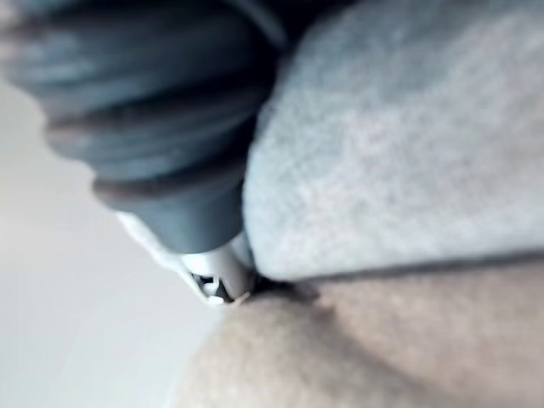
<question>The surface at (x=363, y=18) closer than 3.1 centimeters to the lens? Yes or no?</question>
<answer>No</answer>
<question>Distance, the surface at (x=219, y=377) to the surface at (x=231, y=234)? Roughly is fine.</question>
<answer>4 centimeters</answer>
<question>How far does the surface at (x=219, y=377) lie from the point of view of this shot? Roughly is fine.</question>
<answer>7 centimeters</answer>
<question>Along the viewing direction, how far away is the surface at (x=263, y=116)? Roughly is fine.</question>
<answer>6 centimeters</answer>
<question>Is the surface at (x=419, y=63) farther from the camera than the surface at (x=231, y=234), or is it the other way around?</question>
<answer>The surface at (x=231, y=234)</answer>
